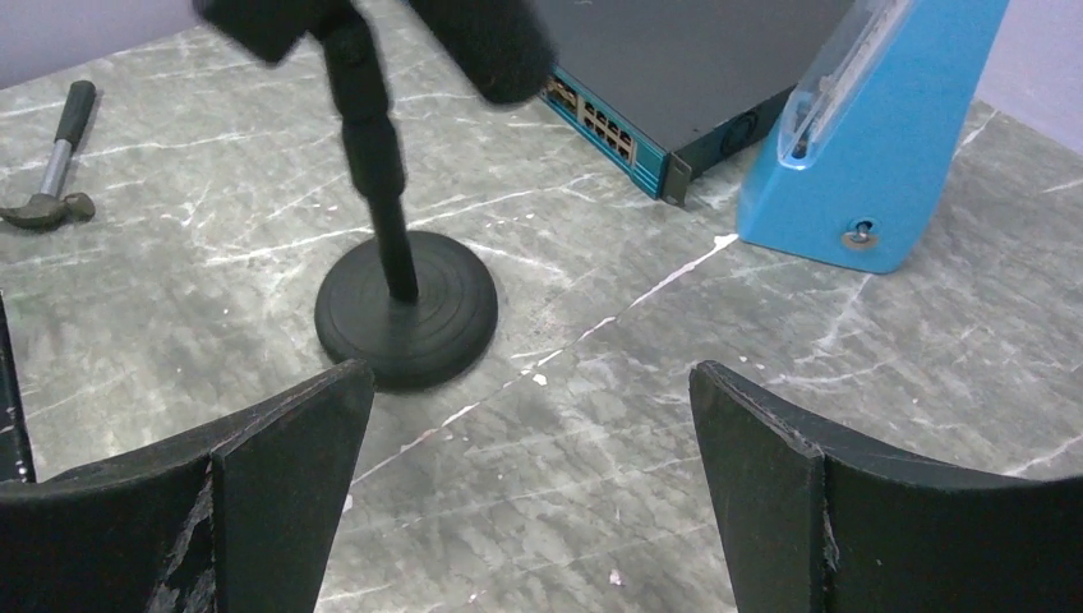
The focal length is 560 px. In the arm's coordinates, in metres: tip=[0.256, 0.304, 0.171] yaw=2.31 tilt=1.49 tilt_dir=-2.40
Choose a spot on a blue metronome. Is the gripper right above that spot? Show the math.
Blue metronome: pixel (844, 184)
Going straight down, the gripper lands at: (547, 526)
Offset right in the image: about 0.177 m
Offset up in the image: about 0.175 m
Image right, in the arm's axes = (cos(yaw), sin(yaw)) = (cos(2.31), sin(2.31)) = (-0.674, 0.739)
Image up, in the arm's axes = (-sin(yaw), cos(yaw)) = (-0.739, -0.674)
Move = offset right * image right + offset up * image up = 0.177 * (-0.674, 0.739) + 0.175 * (-0.739, -0.674) = (-0.249, 0.013) m
New position = tip + move = (0.256, 0.304) + (-0.249, 0.013) = (0.007, 0.317) m
Length of the move = sqrt((-0.249)^2 + 0.013^2) = 0.249 m
Lined up (within 0.02 m)? 0.249 >= 0.02, so no
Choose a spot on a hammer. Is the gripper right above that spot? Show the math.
Hammer: pixel (42, 213)
Going straight down, the gripper lands at: (547, 526)
Offset right in the image: about -0.356 m
Offset up in the image: about 0.205 m
Image right, in the arm's axes = (cos(yaw), sin(yaw)) = (cos(2.31), sin(2.31)) = (-0.674, 0.739)
Image up, in the arm's axes = (-sin(yaw), cos(yaw)) = (-0.739, -0.674)
Move = offset right * image right + offset up * image up = -0.356 * (-0.674, 0.739) + 0.205 * (-0.739, -0.674) = (0.088, -0.401) m
New position = tip + move = (0.256, 0.304) + (0.088, -0.401) = (0.344, -0.097) m
Length of the move = sqrt(0.088^2 + (-0.401)^2) = 0.411 m
Lined up (within 0.02 m)? 0.411 >= 0.02, so no
